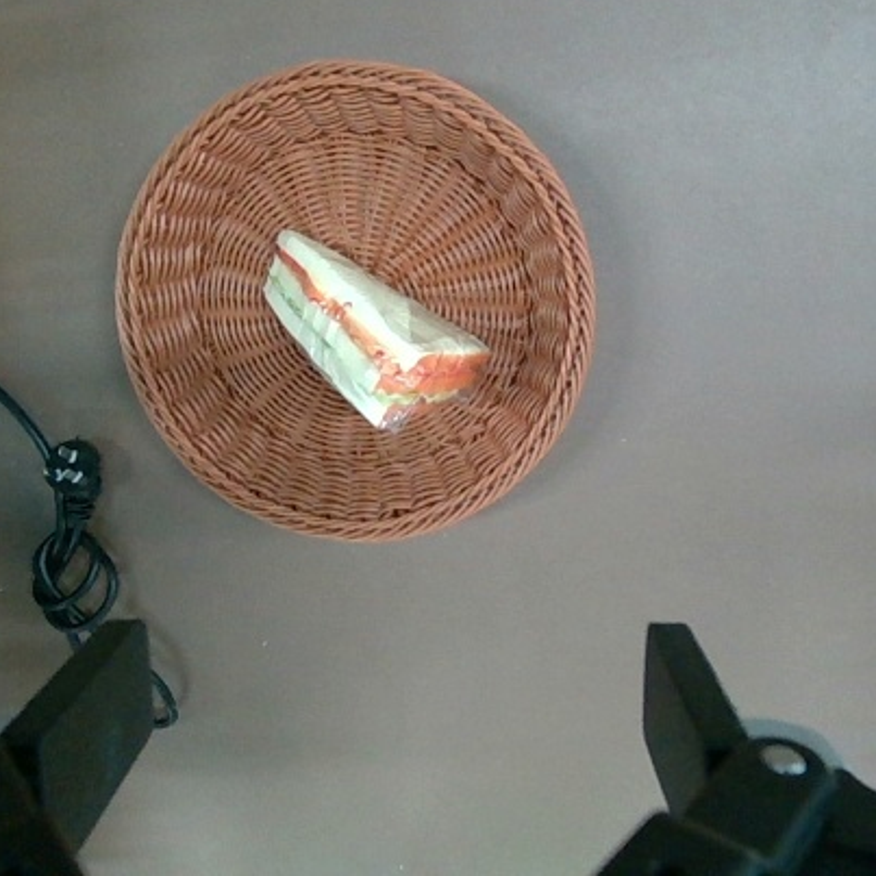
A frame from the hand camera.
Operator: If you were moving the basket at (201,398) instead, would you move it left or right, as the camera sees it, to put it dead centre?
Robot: Right
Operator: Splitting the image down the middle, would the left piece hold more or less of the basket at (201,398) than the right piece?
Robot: More
